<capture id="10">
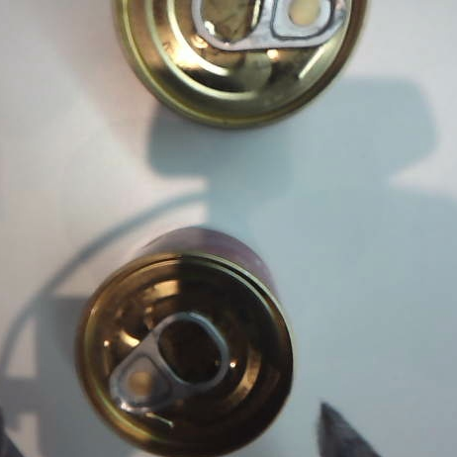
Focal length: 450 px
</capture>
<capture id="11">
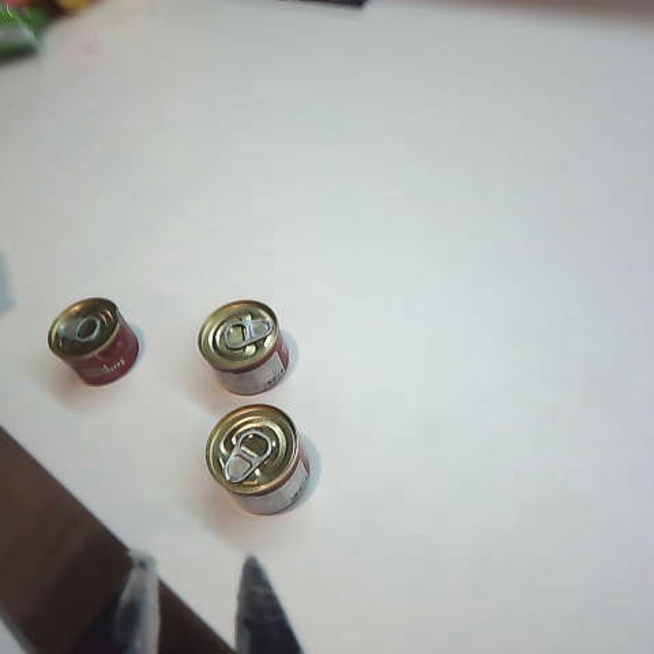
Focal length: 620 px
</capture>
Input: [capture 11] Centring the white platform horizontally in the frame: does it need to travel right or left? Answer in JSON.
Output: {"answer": "left"}
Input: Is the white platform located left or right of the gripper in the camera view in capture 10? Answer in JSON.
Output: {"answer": "left"}
